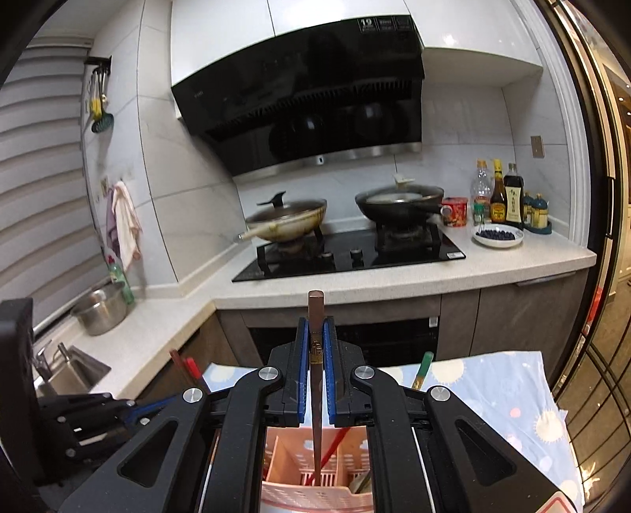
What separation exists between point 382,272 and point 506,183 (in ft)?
2.094

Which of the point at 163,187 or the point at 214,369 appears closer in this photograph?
the point at 214,369

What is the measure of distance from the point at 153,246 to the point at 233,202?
0.524 metres

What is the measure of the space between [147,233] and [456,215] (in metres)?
1.186

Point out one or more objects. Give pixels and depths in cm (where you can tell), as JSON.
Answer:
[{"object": "brown chopstick", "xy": [316, 379], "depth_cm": 11.1}, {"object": "pink holder", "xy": [295, 494]}]

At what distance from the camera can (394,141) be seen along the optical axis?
35.41 inches

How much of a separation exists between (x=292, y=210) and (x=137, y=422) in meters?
0.800

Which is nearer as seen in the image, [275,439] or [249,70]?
[275,439]

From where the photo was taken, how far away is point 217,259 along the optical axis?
97.6 cm

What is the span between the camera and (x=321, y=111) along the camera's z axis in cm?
82.6

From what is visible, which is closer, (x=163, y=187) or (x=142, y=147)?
(x=142, y=147)

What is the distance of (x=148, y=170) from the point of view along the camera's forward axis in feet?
2.046

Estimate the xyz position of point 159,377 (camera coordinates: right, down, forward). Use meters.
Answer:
(-0.392, 0.277, 0.467)

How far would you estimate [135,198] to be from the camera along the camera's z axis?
25.91 inches

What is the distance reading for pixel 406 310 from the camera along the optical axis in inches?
24.49

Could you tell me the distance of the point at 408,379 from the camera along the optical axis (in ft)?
1.211

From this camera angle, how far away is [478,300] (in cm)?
57.1

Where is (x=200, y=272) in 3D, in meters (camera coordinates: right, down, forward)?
(-0.446, 0.026, 0.866)
